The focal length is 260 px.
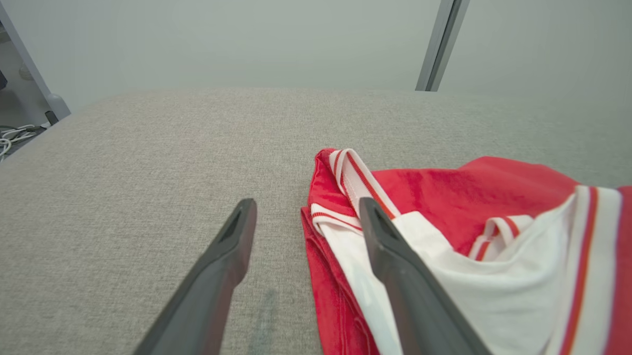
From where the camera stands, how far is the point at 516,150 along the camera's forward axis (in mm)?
257

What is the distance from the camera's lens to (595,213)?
11.1 cm

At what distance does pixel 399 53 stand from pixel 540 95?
429 mm

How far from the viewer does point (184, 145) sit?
25.0 centimetres

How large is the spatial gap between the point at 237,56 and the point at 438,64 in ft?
1.657

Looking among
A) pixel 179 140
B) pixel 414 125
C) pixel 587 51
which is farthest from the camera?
pixel 587 51

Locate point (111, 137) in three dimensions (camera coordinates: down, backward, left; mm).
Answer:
(-43, -268, 217)

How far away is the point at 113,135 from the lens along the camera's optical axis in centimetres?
27.2

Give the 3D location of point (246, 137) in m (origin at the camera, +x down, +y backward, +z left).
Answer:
(-0.041, -0.263, 0.070)

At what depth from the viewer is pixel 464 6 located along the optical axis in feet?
1.899

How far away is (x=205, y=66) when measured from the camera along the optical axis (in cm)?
63.1

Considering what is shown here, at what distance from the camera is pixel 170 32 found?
578 mm

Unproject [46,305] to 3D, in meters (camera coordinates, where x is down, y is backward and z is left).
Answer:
(0.073, -0.135, 0.154)

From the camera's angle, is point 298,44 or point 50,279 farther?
point 298,44

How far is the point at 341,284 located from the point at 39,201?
0.247m

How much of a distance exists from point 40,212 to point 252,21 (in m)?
0.545

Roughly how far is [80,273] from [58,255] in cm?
2.7

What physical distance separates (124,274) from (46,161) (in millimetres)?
189

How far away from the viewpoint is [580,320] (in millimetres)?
104

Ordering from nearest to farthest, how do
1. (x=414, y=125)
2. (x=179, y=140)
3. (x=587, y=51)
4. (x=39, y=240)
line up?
1. (x=39, y=240)
2. (x=179, y=140)
3. (x=414, y=125)
4. (x=587, y=51)

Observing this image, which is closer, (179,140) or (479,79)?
(179,140)

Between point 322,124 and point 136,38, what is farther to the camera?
point 136,38

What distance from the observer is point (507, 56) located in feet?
2.119
